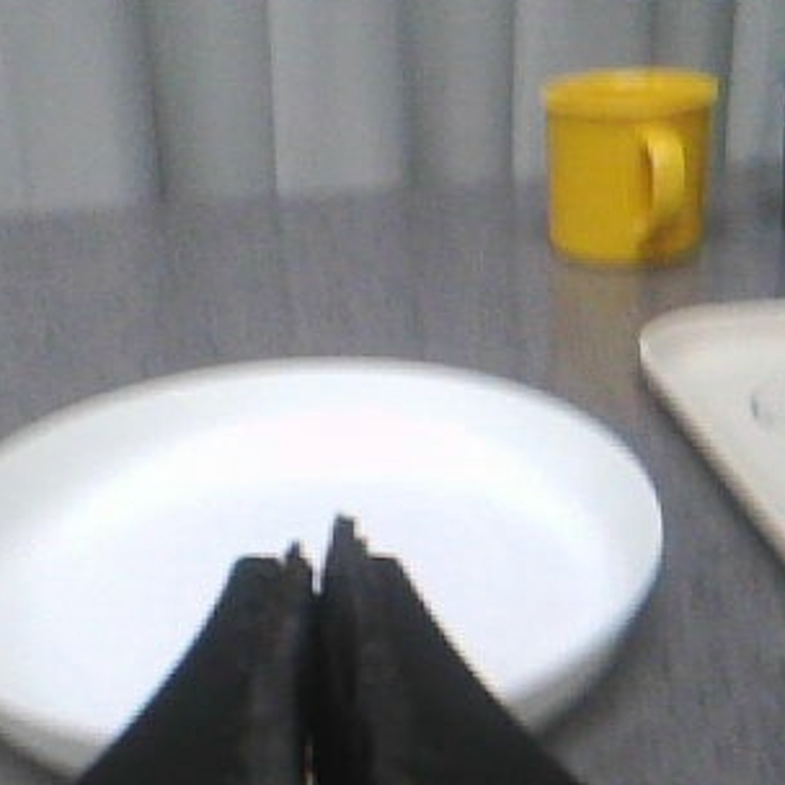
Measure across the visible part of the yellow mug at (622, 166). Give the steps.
True size ≈ 6.8 cm
Endpoints: (548, 166), (706, 166)
Size in pixels = 706 − 548 = 158 px
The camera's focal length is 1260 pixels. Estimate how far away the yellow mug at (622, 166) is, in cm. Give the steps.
Depth = focal length × true size / size in pixels = 1260 × 6.8 / 158 = 54.2 cm
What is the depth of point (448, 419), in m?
0.39
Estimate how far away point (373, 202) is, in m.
0.71
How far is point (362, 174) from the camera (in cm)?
73.5
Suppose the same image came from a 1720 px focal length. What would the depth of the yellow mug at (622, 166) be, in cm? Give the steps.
Depth = focal length × true size / size in pixels = 1720 × 6.8 / 158 = 74.0 cm
